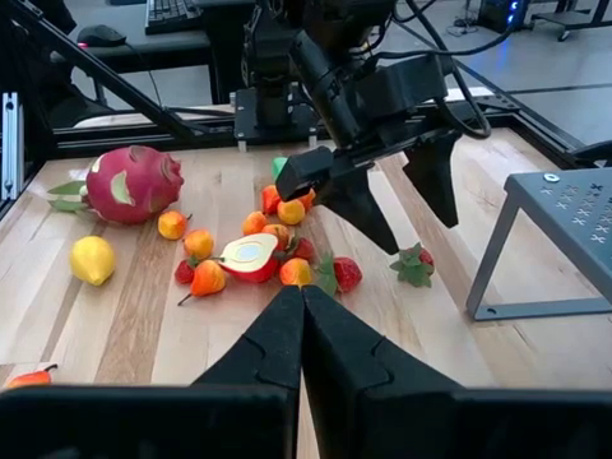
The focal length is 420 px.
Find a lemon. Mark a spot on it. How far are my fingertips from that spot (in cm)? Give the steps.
Where the fingertips would meet: at (302, 302), depth ≈ 10.9 cm
Lemon: at (92, 253), depth ≈ 40.0 cm
Ahead = object depth − fingertip depth = 40.0 − 10.9 = 29.1 cm
Right of the fingertips ≈ -17.4 cm
Down from the fingertips ≈ 0.2 cm
Total distance = √(ahead² + right² + down²) = √(29.1² + (-17.4)² + 0.2²) = 33.9 cm
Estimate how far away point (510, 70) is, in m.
3.370
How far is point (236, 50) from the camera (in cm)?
97.7
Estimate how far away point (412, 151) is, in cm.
37.0
